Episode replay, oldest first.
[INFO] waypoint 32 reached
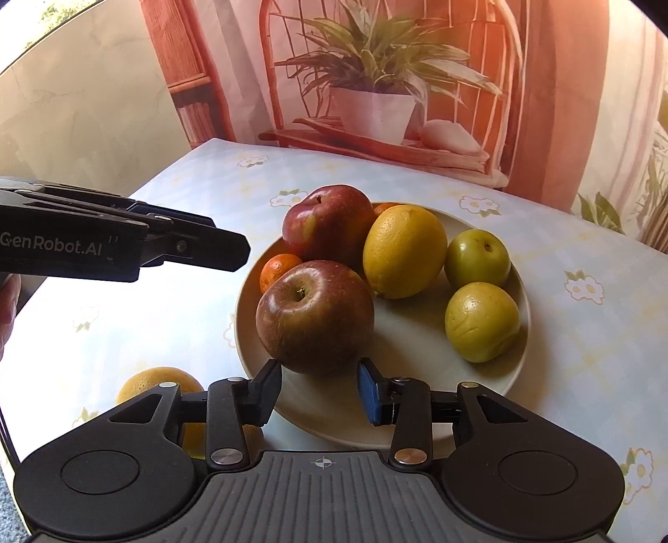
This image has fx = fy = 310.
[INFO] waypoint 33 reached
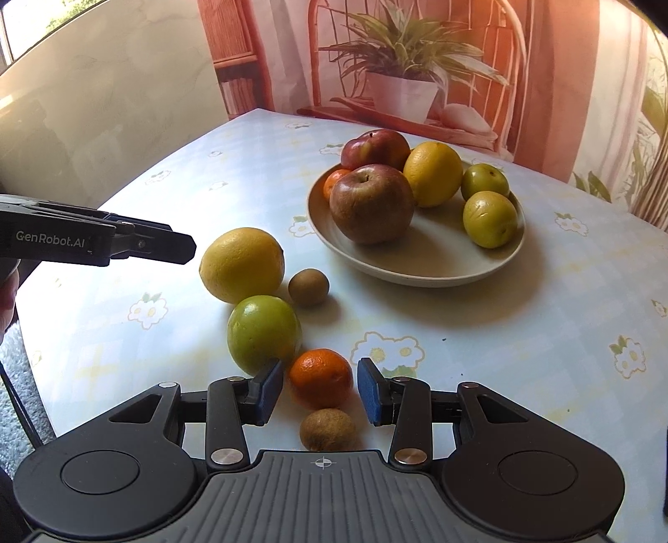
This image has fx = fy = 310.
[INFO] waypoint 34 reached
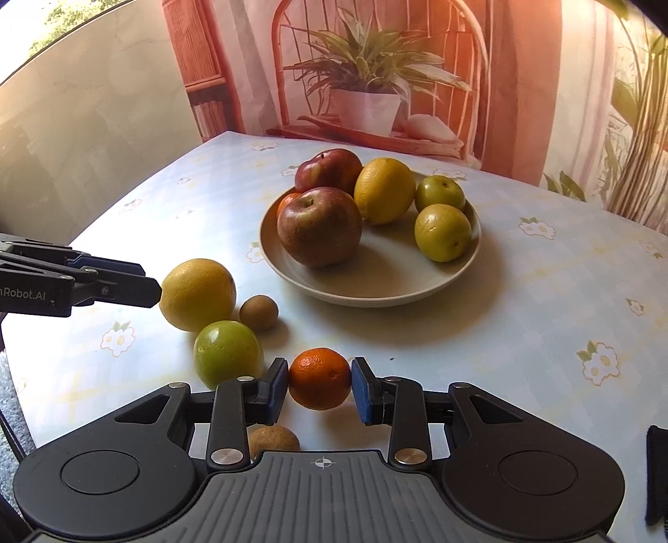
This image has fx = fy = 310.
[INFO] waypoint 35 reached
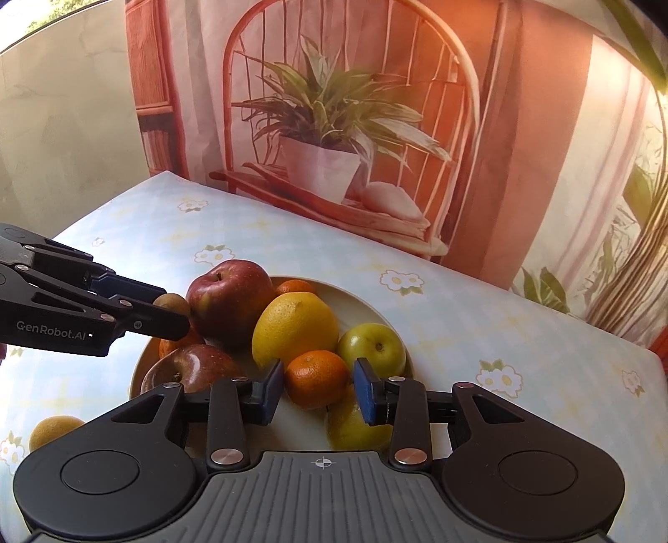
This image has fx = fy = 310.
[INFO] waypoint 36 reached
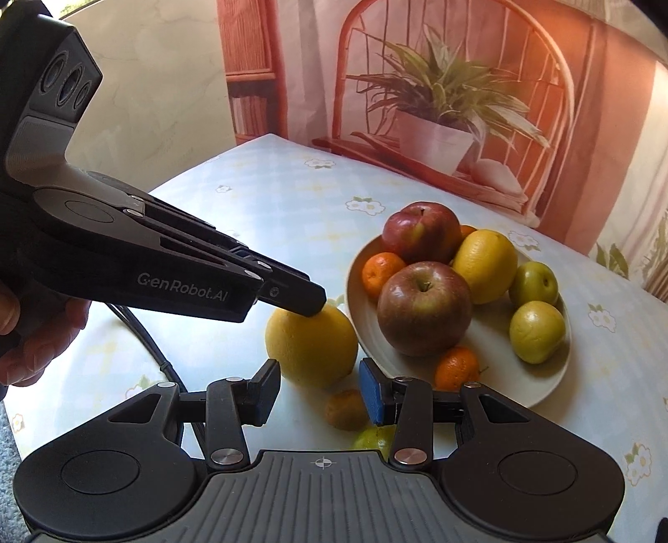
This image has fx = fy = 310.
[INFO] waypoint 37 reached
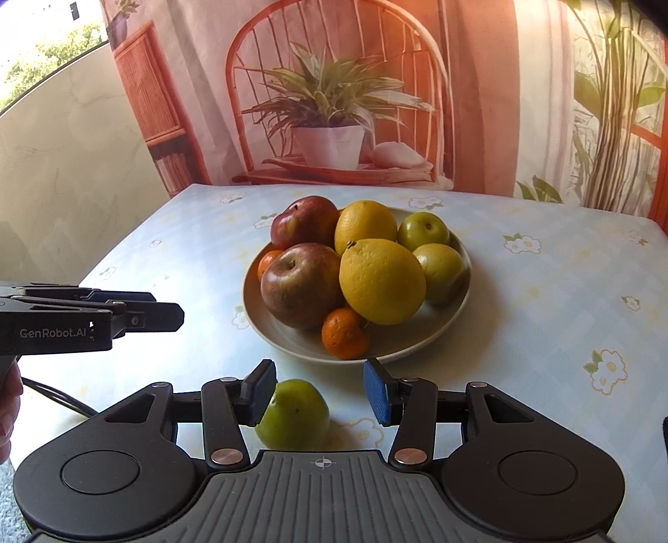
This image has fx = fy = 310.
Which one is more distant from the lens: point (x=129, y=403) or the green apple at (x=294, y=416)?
the green apple at (x=294, y=416)
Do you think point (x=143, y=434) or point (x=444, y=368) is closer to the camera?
point (x=143, y=434)
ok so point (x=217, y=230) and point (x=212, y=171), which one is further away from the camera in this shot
point (x=212, y=171)
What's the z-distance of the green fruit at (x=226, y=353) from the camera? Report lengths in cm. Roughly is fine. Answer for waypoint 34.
18 cm
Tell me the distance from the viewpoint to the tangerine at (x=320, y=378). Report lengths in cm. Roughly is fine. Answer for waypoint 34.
13 cm
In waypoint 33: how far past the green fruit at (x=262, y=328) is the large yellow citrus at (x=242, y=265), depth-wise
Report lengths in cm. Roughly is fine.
3 cm
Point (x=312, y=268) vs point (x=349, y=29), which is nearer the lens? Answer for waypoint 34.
point (x=312, y=268)
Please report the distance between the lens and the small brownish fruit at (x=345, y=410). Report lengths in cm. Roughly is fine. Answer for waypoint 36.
18 cm
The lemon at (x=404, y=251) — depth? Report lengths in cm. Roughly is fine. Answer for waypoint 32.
18 cm
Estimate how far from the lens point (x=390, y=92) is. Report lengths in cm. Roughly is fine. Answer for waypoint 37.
41 cm
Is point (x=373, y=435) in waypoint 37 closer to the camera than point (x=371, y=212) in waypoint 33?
yes
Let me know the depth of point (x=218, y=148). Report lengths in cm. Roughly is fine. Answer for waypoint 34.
53 cm
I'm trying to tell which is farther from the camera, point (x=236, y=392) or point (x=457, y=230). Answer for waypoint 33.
point (x=457, y=230)
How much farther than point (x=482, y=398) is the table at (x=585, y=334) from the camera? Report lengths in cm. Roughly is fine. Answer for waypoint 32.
9 cm
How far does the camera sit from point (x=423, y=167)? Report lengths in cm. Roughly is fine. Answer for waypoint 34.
38 cm
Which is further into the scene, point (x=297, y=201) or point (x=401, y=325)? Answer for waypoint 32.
point (x=297, y=201)
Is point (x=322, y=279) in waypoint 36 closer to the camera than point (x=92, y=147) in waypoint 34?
yes
